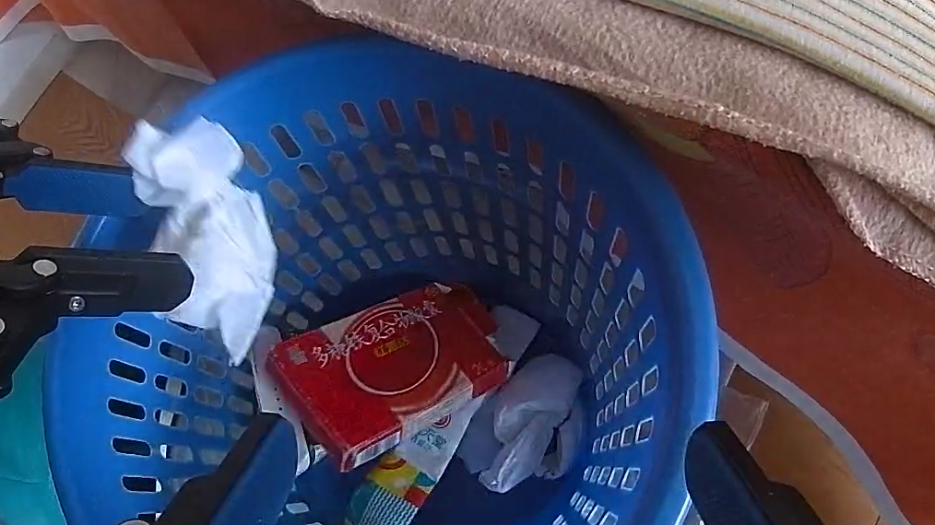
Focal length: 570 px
1. How wide is the red packet @ (371, 379) where the fingers would close on it?
(A) 0.078 m (B) 0.134 m
A
2. Guess how far the red packet @ (371, 379) is from the lens.
(A) 0.309 m (B) 0.592 m (C) 1.131 m (D) 0.162 m
A
3. Length of the straight line joining the red packet @ (371, 379) and the blue basket @ (401, 168)?
(A) 0.076 m (B) 0.118 m
B
